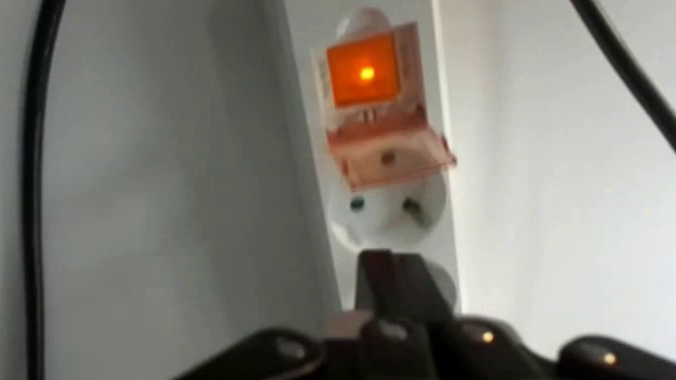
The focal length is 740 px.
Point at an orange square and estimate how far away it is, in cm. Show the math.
Pixel: (363, 58)
Opposite edges: (330, 75), (397, 65)
Size in the image = √((397 - 330)² + (75 - 65)²) = 68 px
Actual size ≈ 2.1 cm
Depth = focal length × actual size / size in the image = 740 × 2.1 / 68 = 22.9 cm
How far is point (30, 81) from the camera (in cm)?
24.4
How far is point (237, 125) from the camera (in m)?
0.265
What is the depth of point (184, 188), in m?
0.273
